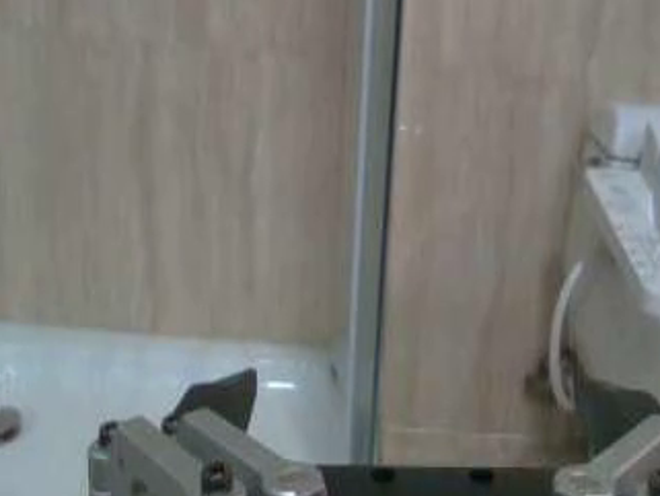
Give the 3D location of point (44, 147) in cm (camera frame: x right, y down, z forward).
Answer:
(-55.2, -15.1, 135.1)

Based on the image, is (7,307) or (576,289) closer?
(576,289)

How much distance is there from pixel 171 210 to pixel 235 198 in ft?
0.42

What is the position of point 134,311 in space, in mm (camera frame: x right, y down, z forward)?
(-395, 94, 1431)

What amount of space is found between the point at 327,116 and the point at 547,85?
1.439 feet

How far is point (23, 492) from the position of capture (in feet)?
3.88

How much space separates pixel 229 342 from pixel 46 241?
0.39m

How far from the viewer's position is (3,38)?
1300 mm

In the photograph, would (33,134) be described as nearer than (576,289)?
No

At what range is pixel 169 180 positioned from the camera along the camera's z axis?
4.457 feet

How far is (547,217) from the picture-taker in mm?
1358

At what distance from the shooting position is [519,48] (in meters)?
1.27

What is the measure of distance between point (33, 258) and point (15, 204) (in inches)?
3.47

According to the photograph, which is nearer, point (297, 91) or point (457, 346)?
point (297, 91)

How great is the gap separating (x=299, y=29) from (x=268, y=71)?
0.277ft

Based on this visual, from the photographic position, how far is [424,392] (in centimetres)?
146.5

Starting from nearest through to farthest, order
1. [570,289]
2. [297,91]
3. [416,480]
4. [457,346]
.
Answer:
[416,480]
[570,289]
[297,91]
[457,346]

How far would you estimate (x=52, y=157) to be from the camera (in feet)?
4.45

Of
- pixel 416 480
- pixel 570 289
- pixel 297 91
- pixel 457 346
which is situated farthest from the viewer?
pixel 457 346

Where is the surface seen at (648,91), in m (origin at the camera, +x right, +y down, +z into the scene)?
(0.641, -0.235, 1.287)

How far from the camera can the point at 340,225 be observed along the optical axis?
1368mm

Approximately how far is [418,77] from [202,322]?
58.1cm

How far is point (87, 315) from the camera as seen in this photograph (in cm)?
143.8
